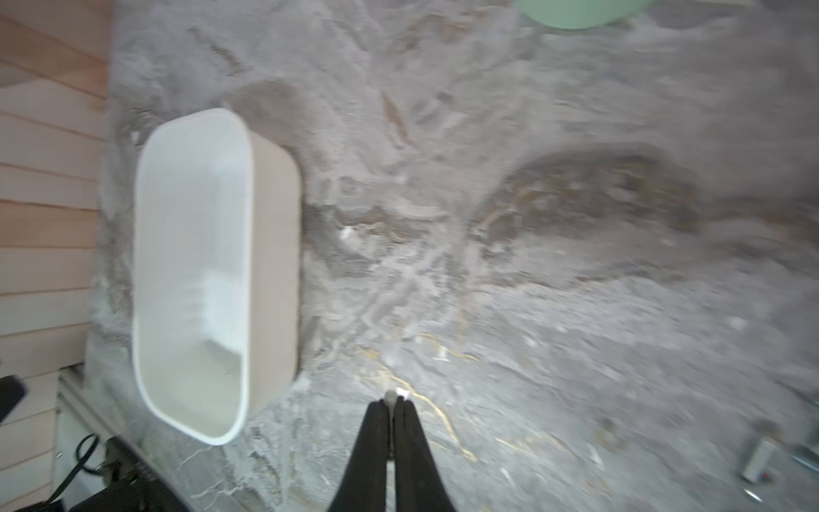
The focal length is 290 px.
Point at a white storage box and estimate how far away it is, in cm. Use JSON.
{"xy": [217, 194], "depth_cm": 31.5}
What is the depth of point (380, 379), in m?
0.231
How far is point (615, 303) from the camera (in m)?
0.165
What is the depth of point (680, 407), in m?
0.153
